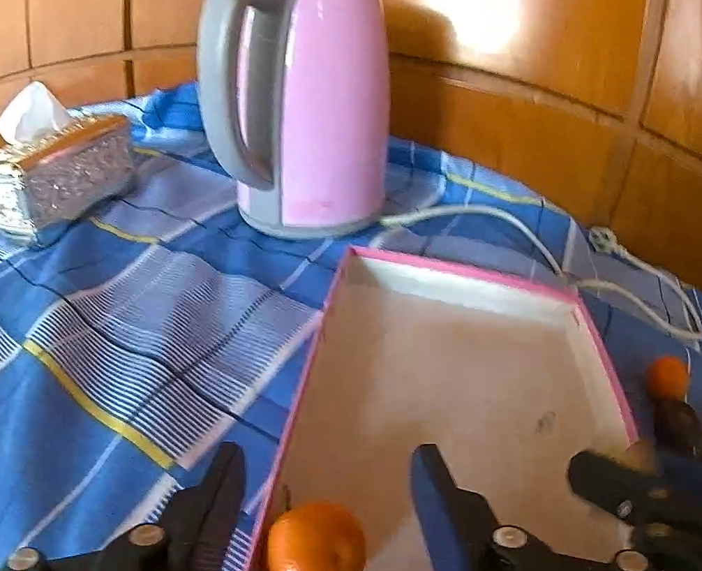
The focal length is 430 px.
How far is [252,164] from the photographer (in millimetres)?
315

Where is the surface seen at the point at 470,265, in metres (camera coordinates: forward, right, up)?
(0.343, 0.098, 0.018)

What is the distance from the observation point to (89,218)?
1.306ft

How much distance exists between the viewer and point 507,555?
65mm

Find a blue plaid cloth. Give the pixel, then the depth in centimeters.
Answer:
(64,342), 23.2 centimeters

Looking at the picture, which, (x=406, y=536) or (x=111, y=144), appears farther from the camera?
(x=111, y=144)

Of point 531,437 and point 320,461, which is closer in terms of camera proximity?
point 320,461

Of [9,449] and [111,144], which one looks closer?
[9,449]

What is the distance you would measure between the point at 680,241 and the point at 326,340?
47.8cm

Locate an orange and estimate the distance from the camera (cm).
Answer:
(317, 550), 12.6 cm

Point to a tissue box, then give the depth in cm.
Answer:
(57,175), 34.5 cm

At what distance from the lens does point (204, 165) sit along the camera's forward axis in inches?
19.92

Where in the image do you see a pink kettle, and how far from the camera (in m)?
(308, 98), 0.307 m

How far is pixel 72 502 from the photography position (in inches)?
5.89

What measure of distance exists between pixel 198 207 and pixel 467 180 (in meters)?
0.306

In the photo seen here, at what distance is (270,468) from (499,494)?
0.377 ft

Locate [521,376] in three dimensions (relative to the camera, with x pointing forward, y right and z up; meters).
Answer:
(0.260, 0.112, -0.057)

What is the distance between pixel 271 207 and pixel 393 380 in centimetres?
19.0

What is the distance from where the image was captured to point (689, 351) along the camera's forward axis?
302 mm

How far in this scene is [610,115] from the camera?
40.8 centimetres

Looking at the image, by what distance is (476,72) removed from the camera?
1.466ft
